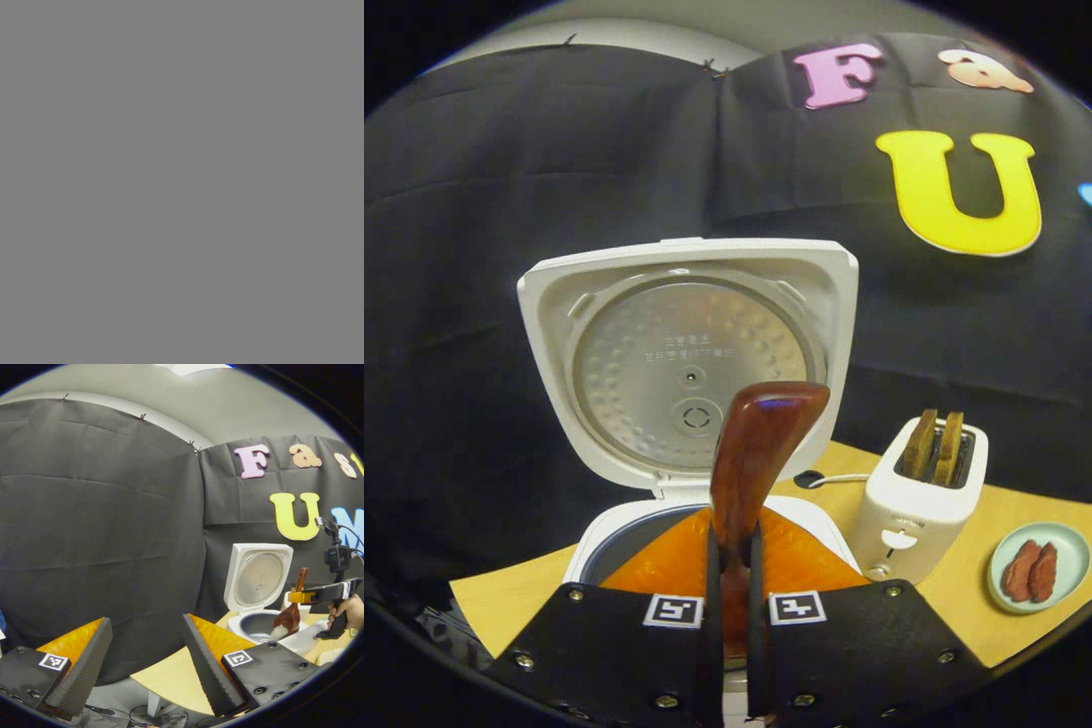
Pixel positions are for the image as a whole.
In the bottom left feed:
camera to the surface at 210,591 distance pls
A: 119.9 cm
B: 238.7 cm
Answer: A
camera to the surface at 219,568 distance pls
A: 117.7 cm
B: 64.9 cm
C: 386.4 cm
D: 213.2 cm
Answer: A
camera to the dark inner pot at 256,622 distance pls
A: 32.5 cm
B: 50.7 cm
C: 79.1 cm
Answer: B
